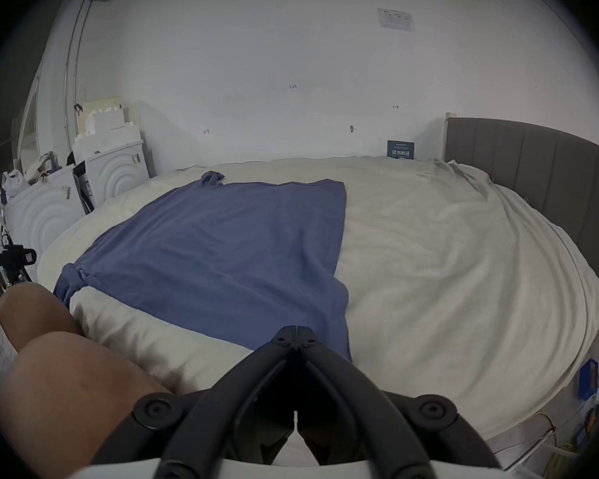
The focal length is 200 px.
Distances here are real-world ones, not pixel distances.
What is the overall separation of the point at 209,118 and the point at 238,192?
101.4 centimetres

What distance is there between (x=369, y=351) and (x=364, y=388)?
130 millimetres

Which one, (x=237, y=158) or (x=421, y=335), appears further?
(x=237, y=158)

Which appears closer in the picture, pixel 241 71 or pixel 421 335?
pixel 421 335

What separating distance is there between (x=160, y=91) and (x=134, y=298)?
1709 millimetres

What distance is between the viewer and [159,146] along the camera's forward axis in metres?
1.265

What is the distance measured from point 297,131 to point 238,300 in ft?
3.776

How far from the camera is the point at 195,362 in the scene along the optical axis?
0.161m

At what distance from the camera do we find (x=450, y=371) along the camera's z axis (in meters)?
0.125

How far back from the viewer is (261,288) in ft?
0.785

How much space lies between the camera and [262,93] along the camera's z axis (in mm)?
1007

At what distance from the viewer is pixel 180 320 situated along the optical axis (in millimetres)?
200

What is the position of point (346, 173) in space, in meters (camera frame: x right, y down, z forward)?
(0.162, -0.225, 0.646)

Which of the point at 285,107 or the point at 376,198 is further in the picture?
the point at 285,107

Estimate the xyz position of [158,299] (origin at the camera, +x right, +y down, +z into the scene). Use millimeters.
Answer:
(-196, 83, 225)

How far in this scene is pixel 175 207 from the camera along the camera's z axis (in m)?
0.492

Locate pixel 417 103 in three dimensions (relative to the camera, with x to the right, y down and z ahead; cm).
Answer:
(70.7, -81.7, 88.0)

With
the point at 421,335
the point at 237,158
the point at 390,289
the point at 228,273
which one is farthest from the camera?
the point at 237,158

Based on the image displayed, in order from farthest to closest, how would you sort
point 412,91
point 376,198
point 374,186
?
point 412,91
point 374,186
point 376,198

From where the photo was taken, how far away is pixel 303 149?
116.0 cm

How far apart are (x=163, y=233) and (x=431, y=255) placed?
51.8 cm

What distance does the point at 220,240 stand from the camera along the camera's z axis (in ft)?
1.116

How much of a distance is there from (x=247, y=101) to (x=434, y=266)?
4.337 ft
